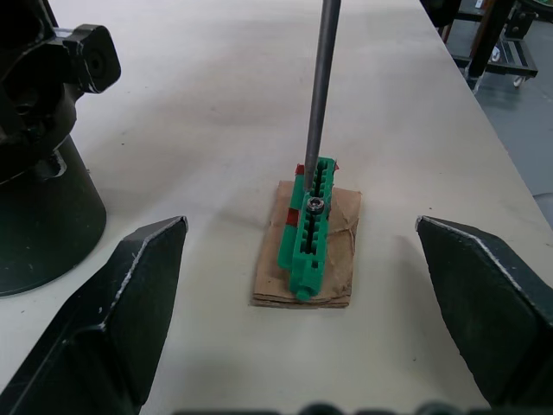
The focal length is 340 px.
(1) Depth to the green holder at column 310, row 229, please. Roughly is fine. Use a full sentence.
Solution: The z-distance from the camera to the green holder at column 310, row 229 is 4 inches.
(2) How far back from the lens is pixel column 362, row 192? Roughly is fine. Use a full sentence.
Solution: From where the picture was taken, pixel column 362, row 192 is about 5 inches away.
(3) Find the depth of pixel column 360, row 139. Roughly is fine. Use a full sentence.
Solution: Measured from the camera, pixel column 360, row 139 is 6 inches away.
